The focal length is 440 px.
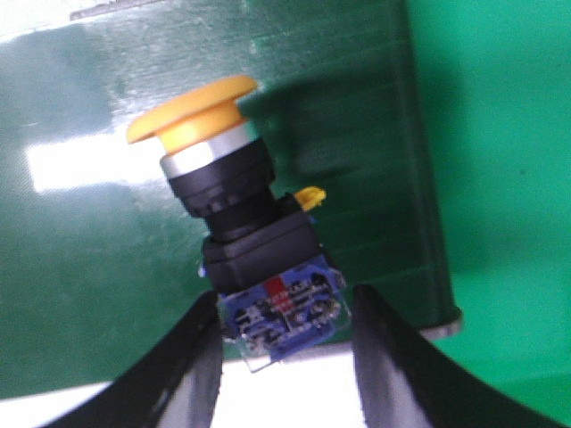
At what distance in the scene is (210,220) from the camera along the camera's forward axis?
112 mm

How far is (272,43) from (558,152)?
16.6 cm

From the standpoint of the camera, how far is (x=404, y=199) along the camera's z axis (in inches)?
6.79

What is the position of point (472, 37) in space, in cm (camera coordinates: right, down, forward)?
(9.6, -8.4, 22.4)

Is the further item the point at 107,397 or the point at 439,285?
the point at 439,285

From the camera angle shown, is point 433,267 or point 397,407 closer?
point 397,407

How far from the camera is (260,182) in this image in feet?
0.359

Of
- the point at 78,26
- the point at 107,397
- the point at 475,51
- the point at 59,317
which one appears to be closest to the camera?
the point at 107,397

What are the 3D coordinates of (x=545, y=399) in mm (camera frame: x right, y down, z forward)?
(146, 108, 245)

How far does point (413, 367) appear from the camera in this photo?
7.6 centimetres

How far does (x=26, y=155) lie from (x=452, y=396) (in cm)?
17.2

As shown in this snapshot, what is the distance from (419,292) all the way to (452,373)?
10.7 centimetres

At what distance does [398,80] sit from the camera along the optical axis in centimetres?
16.6

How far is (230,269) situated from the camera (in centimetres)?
11.0

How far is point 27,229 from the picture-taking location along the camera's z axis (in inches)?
7.05

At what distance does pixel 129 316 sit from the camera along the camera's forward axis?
18.4cm

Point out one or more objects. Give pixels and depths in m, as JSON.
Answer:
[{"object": "button", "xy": [234, 209], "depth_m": 0.109}, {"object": "green conveyor belt", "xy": [80, 268], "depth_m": 0.181}]

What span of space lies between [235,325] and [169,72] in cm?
10.1
